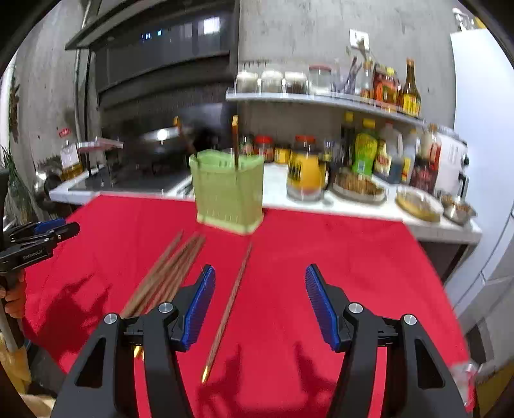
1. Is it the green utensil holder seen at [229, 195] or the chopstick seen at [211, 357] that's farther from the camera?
green utensil holder
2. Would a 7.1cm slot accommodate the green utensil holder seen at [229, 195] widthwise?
No.
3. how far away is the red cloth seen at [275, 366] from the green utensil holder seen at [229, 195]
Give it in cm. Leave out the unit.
29.1
